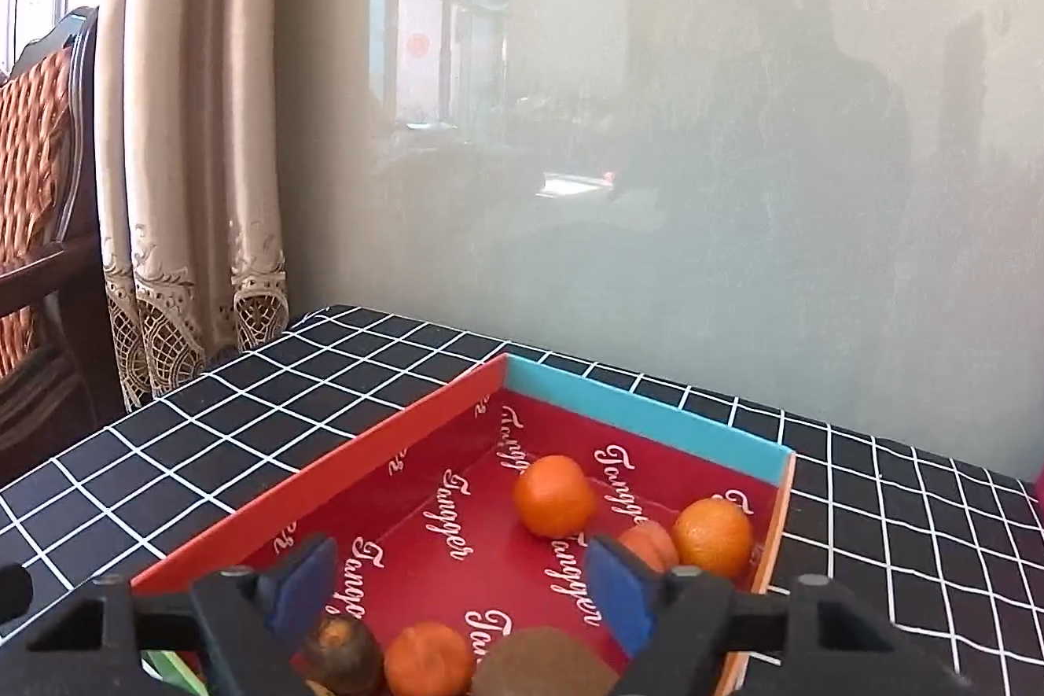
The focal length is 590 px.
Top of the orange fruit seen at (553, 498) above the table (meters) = 0.038
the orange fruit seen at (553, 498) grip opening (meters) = 0.035
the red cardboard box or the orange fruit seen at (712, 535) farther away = red cardboard box
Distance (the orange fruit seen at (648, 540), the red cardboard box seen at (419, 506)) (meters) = 0.116
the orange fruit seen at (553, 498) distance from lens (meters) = 0.261
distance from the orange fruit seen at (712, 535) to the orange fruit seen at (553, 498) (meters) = 0.074
